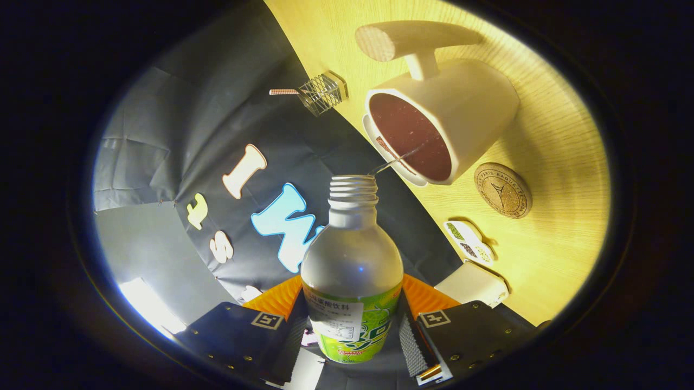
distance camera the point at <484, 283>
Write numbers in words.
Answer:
Thirty-one centimetres
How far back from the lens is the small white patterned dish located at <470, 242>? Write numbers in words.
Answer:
Thirty-six centimetres
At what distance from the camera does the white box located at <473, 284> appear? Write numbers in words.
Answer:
Thirty-four centimetres
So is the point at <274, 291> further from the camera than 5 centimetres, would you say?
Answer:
Yep
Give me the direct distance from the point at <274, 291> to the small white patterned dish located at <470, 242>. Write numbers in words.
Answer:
Forty-four centimetres
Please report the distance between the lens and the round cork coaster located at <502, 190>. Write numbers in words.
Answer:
Eighteen centimetres
